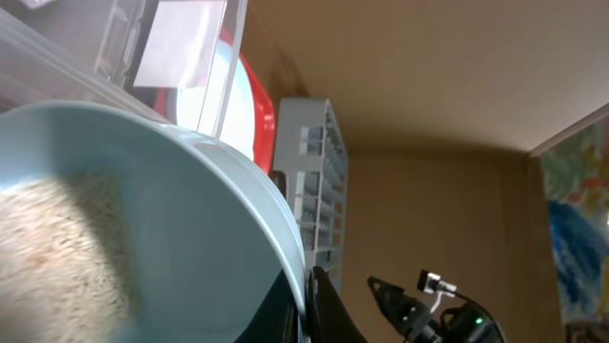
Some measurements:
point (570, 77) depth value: 24.1 in.
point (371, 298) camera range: 39.6 in.
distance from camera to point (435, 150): 40.4 in.
